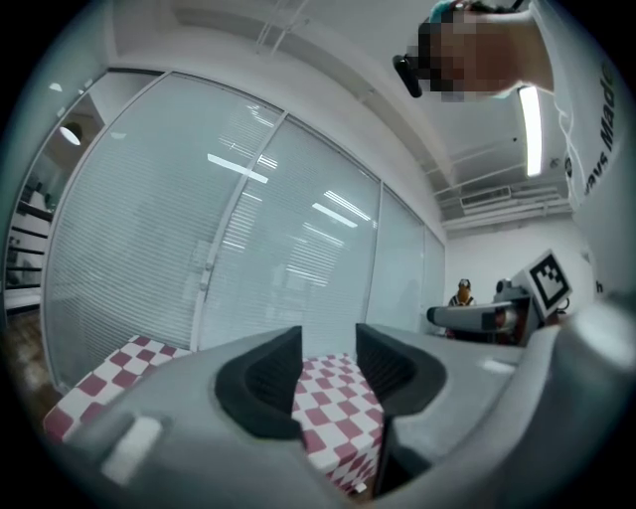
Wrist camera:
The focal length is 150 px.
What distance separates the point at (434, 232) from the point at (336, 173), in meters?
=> I'd say 2.204 m.
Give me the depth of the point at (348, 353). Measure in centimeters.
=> It's roughly 107.7 cm from the lens.
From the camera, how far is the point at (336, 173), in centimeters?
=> Maybe 119.7 cm.
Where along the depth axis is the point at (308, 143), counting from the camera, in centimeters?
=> 106.6 cm, roughly.
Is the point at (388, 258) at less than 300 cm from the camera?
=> Yes.
